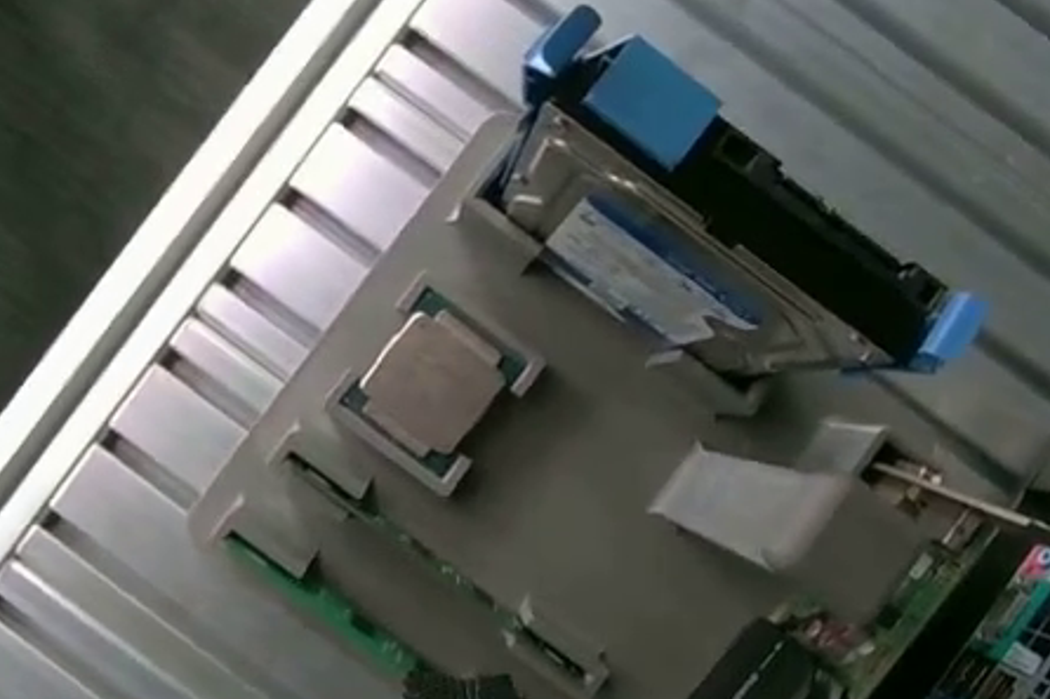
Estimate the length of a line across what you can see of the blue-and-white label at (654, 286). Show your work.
Real size ~ 5.6 cm
Edge pixels: (565, 219), (713, 330)
Size in the image = sqrt((713 - 565)**2 + (330 - 219)**2) = 185 px
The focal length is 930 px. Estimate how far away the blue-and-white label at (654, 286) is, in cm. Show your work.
Distance from the camera = focal length * real size / size in the image = 930 * 5.6 / 185 = 28.2 cm
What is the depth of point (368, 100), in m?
0.371
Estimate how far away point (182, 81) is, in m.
1.234
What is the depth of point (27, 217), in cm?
122.3
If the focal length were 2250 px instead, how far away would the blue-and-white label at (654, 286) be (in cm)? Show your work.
Distance from the camera = focal length * real size / size in the image = 2250 * 5.6 / 185 = 68.1 cm
